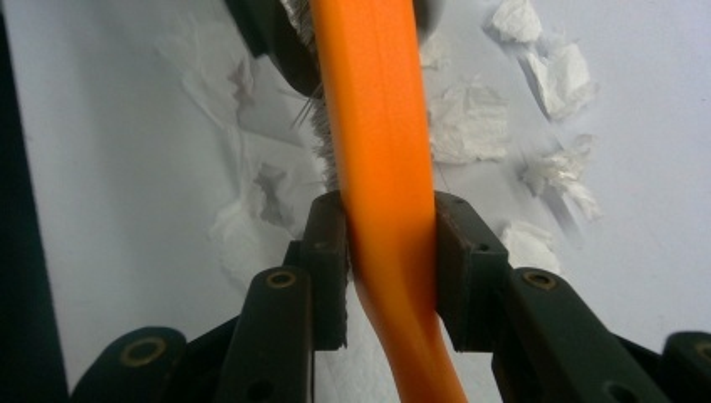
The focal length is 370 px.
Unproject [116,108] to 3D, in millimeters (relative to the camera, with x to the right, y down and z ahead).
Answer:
(-127, -49, 193)

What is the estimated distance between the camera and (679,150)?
0.757 ft

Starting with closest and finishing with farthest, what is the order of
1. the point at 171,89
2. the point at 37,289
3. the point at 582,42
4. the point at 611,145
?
1. the point at 37,289
2. the point at 171,89
3. the point at 611,145
4. the point at 582,42

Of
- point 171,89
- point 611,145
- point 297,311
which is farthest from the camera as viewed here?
point 611,145

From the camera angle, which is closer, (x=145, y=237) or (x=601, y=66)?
(x=145, y=237)

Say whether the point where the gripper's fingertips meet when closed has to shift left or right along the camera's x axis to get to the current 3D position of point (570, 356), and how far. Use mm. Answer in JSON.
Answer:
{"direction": "right", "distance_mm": 21}

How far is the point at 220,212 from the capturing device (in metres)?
0.183

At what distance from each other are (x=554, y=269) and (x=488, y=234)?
5.60 inches

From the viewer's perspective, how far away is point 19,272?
16.9 cm

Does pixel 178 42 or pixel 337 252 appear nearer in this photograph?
pixel 337 252

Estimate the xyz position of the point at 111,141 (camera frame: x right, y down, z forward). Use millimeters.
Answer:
(-126, -31, 188)

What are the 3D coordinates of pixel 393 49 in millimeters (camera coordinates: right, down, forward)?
(9, -34, 81)

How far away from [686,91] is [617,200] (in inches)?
4.11

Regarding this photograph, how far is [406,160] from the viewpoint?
0.086 metres

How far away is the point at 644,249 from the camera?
209 millimetres

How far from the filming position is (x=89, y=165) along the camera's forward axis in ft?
0.601

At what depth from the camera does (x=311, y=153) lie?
197 mm

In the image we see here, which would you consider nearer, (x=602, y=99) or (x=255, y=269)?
(x=255, y=269)

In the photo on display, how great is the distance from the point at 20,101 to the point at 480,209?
249mm

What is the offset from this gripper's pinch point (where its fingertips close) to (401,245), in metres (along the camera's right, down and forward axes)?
(0.003, 0.004, -0.023)

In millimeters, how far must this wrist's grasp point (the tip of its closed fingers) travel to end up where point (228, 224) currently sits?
97

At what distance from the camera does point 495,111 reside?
0.214m

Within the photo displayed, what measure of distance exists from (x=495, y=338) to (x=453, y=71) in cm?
18.8

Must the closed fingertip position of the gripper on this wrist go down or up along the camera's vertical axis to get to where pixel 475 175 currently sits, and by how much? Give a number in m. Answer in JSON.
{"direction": "up", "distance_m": 0.021}

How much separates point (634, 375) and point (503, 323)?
2.5cm

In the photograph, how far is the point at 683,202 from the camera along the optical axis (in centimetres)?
22.1

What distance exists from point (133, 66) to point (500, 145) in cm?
21.3
